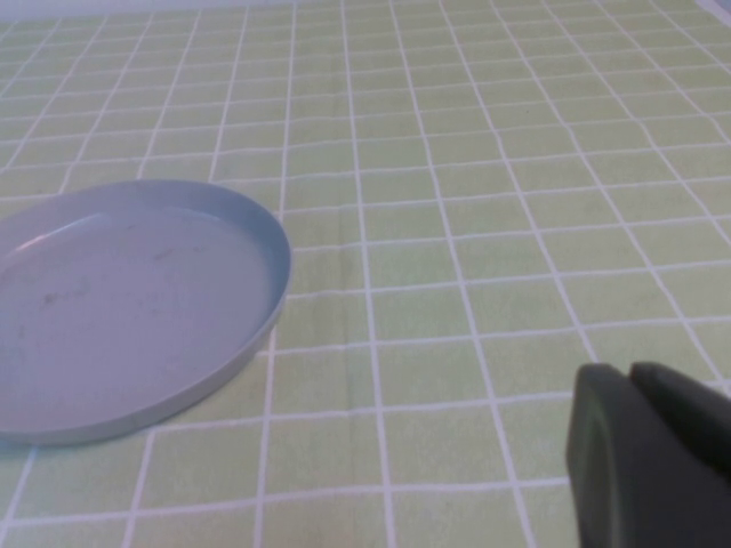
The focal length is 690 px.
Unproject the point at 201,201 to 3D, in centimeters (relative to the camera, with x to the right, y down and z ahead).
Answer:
(-9.5, -5.1, 40.7)

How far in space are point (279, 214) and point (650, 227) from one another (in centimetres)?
21.0

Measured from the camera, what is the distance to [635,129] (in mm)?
467

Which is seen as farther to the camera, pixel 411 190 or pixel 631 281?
pixel 411 190

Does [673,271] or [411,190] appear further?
[411,190]

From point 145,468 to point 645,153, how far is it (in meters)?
0.35

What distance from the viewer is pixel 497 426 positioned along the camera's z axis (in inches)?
11.18

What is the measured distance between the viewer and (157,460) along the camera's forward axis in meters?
0.28

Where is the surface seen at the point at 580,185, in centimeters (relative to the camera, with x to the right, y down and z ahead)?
(13.1, -6.2, 42.0)

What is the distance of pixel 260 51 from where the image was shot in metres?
0.62

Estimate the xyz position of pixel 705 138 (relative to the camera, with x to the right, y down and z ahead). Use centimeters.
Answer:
(22.2, -9.8, 45.4)

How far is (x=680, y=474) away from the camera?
0.263 feet

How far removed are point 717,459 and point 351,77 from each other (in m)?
0.51

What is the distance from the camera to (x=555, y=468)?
10.51 inches

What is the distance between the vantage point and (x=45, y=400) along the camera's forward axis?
0.30 m

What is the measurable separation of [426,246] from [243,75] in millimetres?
283

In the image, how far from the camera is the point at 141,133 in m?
0.51

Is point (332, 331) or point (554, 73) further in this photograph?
point (554, 73)

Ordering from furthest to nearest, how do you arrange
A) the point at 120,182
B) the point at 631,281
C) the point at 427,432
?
the point at 120,182 → the point at 631,281 → the point at 427,432

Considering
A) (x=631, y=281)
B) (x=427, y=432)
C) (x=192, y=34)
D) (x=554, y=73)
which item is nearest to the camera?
(x=427, y=432)

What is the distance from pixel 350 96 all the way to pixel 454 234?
197 millimetres

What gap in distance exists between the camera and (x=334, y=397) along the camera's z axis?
299 mm

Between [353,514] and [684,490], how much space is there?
0.19m
